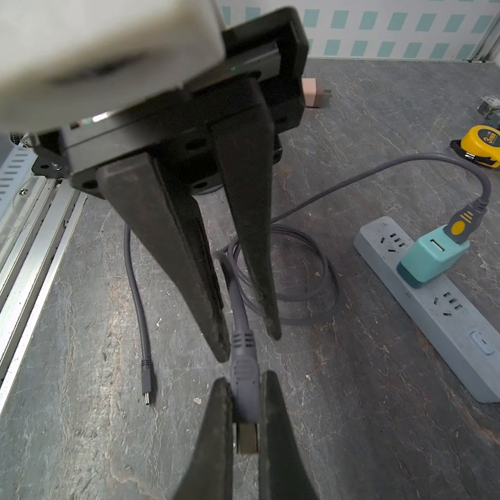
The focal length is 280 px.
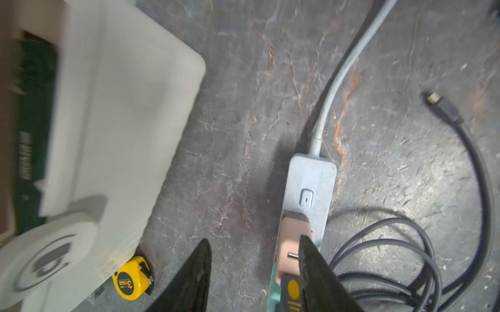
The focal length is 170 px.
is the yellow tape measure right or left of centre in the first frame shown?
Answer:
right
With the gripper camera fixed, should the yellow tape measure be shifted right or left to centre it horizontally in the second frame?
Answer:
right
